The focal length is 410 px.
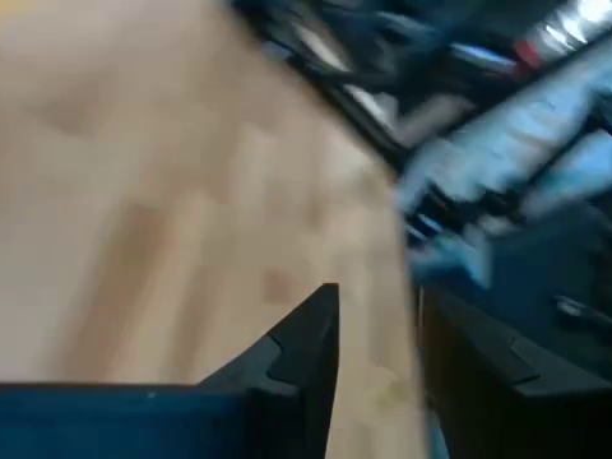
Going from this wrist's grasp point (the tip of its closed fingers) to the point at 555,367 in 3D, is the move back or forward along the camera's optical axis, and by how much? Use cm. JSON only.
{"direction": "back", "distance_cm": 4.8}

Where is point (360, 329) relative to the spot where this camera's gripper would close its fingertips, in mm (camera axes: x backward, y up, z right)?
(-359, -94, 42)

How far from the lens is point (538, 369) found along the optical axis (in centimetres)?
5.9

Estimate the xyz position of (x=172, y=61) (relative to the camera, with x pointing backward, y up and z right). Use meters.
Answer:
(-0.434, 0.171, -0.134)

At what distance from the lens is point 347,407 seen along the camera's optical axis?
0.395 metres

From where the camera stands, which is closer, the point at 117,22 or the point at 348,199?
the point at 117,22

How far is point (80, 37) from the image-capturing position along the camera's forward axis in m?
0.359

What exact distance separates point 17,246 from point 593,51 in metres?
0.758

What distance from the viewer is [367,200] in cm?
63.4

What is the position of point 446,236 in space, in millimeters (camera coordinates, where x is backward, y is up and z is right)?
(-933, -16, 329)

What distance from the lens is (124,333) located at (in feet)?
0.901

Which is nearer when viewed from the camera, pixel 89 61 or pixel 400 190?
pixel 89 61

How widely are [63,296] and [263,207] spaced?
21.5 cm

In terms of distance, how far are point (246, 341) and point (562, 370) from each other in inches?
12.05

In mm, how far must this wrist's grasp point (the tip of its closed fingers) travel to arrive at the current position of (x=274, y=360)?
50

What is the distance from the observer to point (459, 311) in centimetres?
8.3

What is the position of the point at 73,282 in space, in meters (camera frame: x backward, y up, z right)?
(-0.266, -0.033, -0.142)

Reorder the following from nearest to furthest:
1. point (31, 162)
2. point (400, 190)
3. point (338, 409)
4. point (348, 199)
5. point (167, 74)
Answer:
point (31, 162)
point (338, 409)
point (167, 74)
point (348, 199)
point (400, 190)

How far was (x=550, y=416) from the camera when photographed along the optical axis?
0.154ft

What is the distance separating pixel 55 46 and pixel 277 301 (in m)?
0.271

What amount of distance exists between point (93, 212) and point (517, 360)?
0.974 ft

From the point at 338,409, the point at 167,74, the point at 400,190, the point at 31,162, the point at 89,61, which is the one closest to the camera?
the point at 31,162

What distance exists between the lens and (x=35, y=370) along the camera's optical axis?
0.232 metres

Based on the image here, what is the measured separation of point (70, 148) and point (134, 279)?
0.104 meters

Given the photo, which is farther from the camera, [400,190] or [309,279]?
[400,190]

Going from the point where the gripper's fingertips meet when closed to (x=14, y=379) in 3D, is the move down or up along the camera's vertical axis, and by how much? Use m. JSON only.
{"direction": "down", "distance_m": 0.057}

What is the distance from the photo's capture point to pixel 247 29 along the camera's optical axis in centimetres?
58.8
